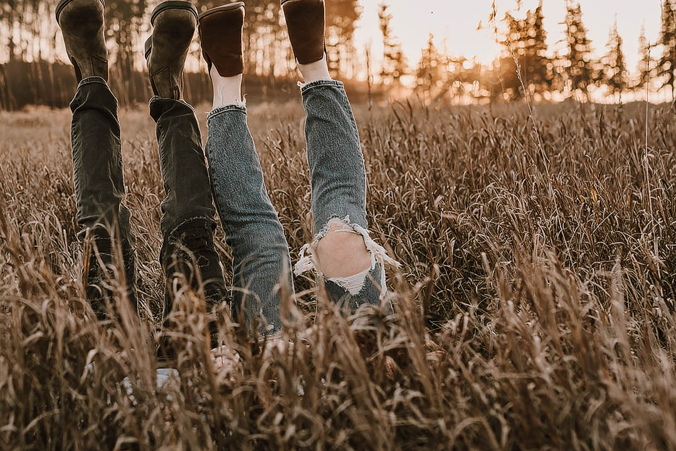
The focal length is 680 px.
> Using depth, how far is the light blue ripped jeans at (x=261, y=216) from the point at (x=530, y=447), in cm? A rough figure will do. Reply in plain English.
64 centimeters
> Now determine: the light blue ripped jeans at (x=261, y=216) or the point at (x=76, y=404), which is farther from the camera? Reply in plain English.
The light blue ripped jeans at (x=261, y=216) lies farther out.
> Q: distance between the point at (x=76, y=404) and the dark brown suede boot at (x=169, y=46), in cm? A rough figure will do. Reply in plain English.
Best guess: 79 centimeters.
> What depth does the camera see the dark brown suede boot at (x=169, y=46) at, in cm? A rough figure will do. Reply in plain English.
Around 142 centimeters.
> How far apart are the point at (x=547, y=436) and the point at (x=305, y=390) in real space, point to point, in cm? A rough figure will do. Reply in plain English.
That's roughly 29 centimeters.
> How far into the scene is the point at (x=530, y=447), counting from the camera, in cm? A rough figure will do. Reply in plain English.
Around 79 centimeters.
